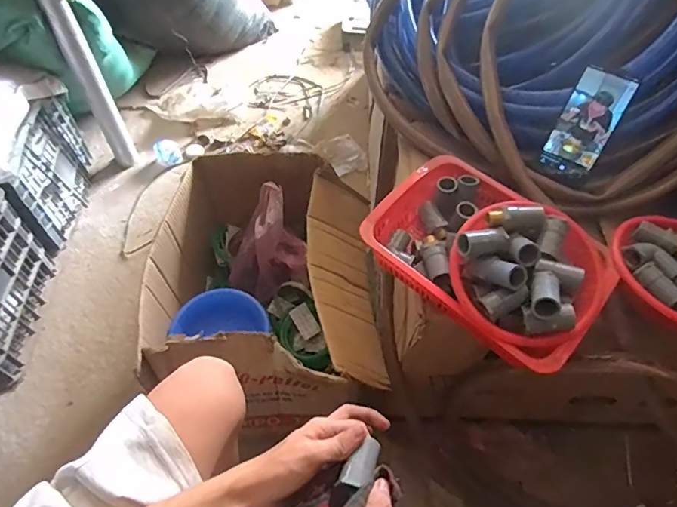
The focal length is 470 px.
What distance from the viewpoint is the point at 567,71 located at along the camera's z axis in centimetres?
73.7

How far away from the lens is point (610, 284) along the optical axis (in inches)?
22.12

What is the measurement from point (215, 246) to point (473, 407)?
631 mm

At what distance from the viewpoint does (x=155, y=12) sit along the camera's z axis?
1.420 metres

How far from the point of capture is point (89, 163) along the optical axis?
1.401m

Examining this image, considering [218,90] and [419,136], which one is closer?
[419,136]

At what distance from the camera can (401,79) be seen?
895 millimetres

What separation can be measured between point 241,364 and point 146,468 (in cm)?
31.5

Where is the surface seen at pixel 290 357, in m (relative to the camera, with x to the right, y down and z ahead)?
(-0.071, 0.153, 0.703)

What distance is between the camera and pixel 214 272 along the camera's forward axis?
1081 mm

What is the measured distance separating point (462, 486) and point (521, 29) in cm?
83.2

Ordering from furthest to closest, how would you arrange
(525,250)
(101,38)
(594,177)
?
1. (101,38)
2. (594,177)
3. (525,250)

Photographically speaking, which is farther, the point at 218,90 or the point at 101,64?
the point at 218,90

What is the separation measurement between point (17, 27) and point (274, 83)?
2.642 feet

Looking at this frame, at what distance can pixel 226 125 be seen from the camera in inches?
60.71

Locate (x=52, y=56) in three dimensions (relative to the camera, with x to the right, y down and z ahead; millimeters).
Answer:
(-696, -479, 1145)

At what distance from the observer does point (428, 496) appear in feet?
2.936

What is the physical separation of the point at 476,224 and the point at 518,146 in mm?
212

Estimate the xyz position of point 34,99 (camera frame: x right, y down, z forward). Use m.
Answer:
(-0.752, -0.380, 1.164)

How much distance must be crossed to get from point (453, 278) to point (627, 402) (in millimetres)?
561

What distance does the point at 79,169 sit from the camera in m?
1.324

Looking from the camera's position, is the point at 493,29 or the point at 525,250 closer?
the point at 525,250

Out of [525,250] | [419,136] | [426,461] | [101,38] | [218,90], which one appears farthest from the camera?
[218,90]
